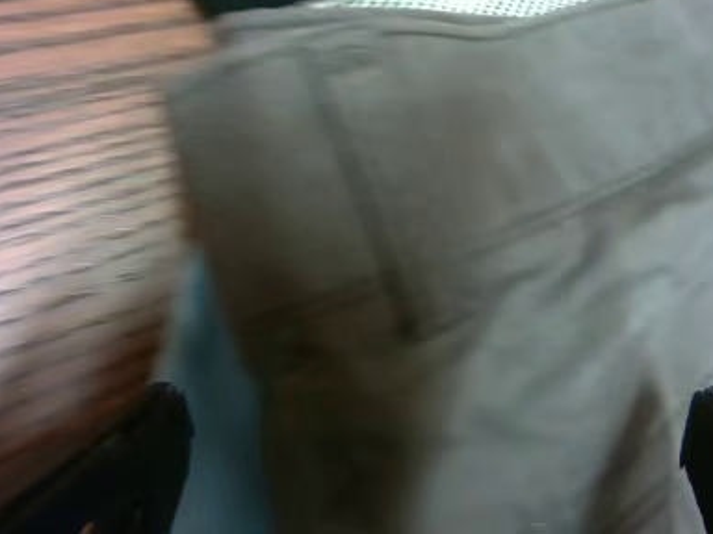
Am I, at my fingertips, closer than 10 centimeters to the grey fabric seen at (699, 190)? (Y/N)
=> Y
